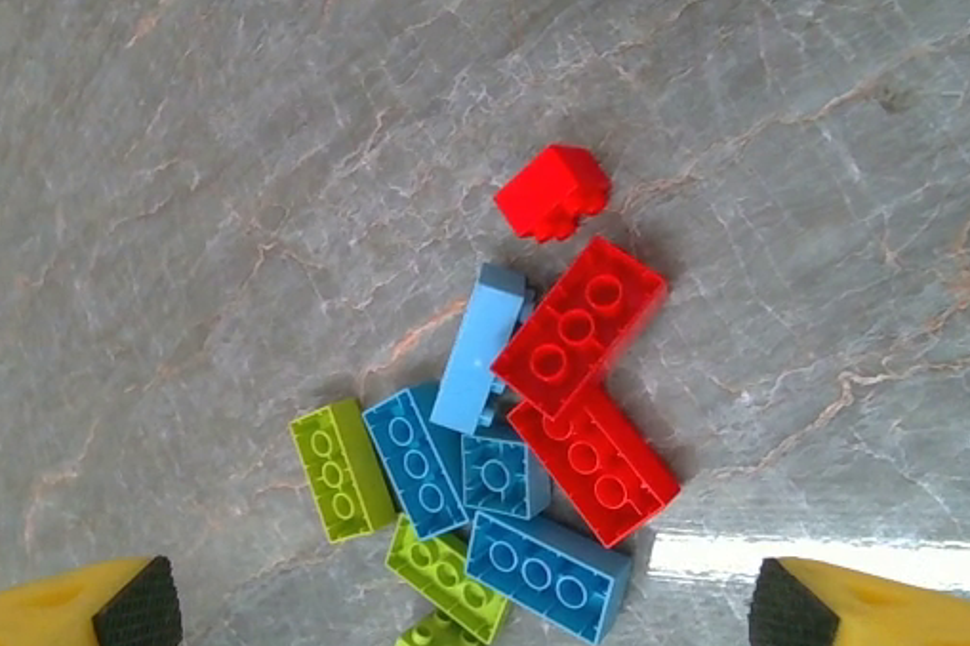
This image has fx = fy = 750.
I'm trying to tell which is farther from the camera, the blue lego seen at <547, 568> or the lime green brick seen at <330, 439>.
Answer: lime green brick
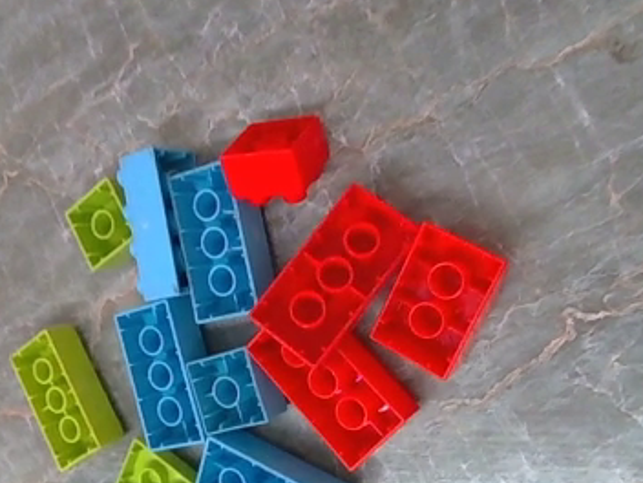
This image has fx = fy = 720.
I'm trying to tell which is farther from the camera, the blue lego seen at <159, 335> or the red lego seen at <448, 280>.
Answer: blue lego
